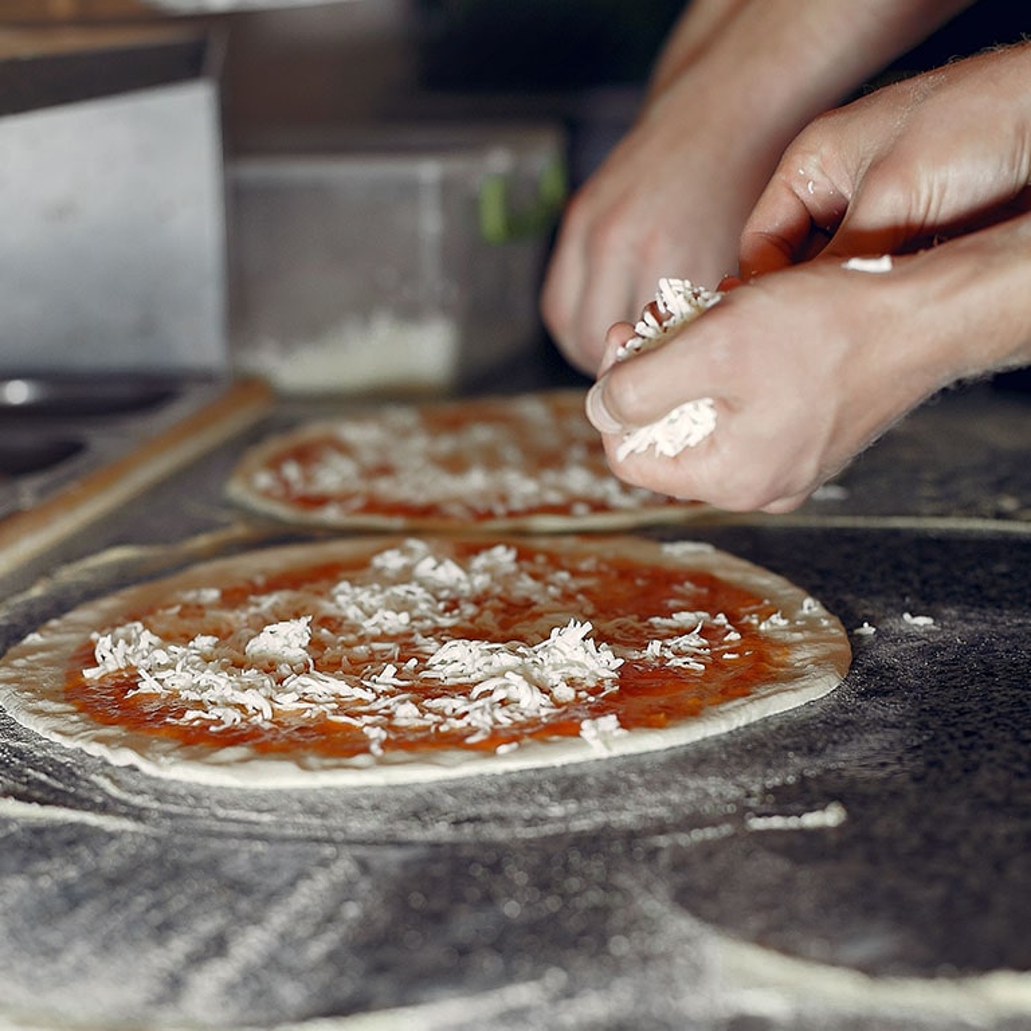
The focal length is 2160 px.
Measured from the camera, the pizza dough located at (x=449, y=471) is 1064 millimetres away.
From where the picture was taken, the point at (x=635, y=171) is about 1023 millimetres away.
The distance from the camera to the point at (x=31, y=667) is 802 millimetres.
The segment joining the point at (x=31, y=667) and the pizza dough located at (x=449, y=471) has a length of 310 millimetres.
The camera is separated from the point at (x=44, y=755) by 734 millimetres.
The real-world distance between the point at (x=44, y=755) and the point at (x=635, y=171) is approximately 436 millimetres.
The depth at the point at (x=904, y=651) is 806 millimetres.
